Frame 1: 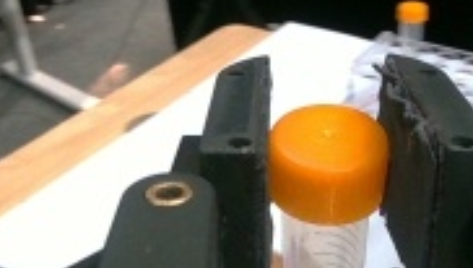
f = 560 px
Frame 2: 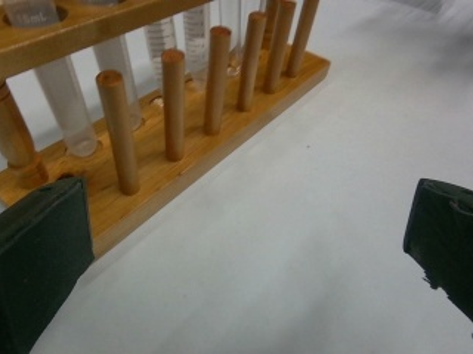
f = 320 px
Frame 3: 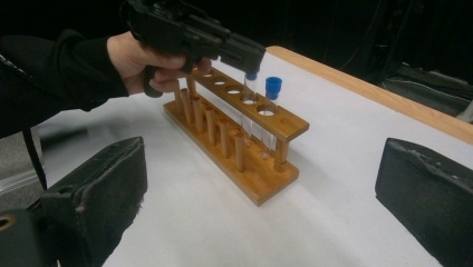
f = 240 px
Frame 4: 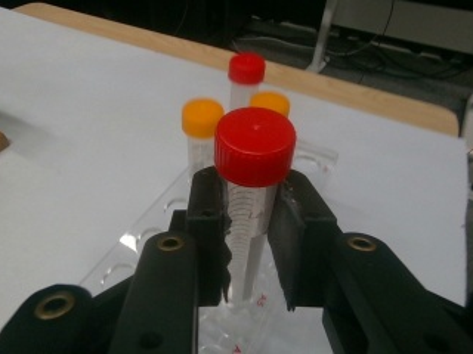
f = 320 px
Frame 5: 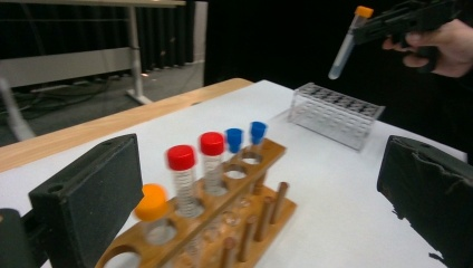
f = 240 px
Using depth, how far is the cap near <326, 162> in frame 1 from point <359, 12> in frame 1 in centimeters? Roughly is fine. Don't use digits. one hundred twenty-seven centimetres
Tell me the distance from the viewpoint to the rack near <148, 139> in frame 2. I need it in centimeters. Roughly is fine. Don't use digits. eighteen centimetres
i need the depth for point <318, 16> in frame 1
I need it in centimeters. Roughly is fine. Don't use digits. one hundred forty-one centimetres
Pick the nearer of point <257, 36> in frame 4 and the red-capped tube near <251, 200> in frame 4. the red-capped tube near <251, 200> in frame 4
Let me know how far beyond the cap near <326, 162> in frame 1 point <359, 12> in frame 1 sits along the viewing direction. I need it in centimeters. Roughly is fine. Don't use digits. one hundred twenty centimetres
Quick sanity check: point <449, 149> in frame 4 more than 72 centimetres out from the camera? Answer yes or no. no
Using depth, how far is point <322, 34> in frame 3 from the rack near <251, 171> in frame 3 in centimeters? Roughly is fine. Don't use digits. one hundred forty-five centimetres
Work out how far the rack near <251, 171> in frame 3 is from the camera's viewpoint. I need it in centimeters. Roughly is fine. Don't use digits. twenty-nine centimetres
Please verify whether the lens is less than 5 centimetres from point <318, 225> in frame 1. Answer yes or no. no
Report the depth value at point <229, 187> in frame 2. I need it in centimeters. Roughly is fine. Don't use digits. eighteen centimetres
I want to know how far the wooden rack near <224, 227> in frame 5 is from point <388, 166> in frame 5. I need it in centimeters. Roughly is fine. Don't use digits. twenty-one centimetres
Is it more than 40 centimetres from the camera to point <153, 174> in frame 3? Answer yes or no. no
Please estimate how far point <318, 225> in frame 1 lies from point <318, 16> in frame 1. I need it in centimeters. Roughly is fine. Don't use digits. one hundred thirty-seven centimetres
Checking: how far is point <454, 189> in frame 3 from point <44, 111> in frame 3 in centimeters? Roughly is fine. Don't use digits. thirty-eight centimetres
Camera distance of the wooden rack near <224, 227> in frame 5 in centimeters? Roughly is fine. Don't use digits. twenty-six centimetres
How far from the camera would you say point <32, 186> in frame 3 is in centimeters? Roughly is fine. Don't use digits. one hundred eleven centimetres
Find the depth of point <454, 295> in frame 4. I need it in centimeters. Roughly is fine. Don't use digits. twenty-three centimetres
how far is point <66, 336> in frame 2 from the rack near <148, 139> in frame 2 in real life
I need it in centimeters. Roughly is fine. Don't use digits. ten centimetres
